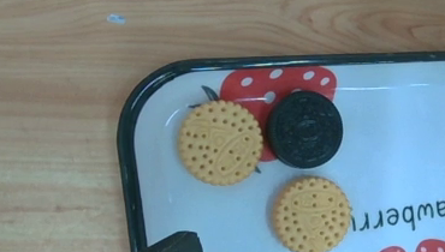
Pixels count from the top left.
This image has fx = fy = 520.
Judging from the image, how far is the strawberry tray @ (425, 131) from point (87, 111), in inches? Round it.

About 8in.

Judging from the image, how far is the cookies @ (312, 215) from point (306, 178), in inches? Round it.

About 1in.

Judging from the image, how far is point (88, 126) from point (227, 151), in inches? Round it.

About 3in.

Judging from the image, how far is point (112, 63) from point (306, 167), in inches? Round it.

About 5in.

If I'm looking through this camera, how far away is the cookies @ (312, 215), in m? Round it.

About 0.30m.

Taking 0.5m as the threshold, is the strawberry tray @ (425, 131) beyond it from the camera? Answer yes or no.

No.

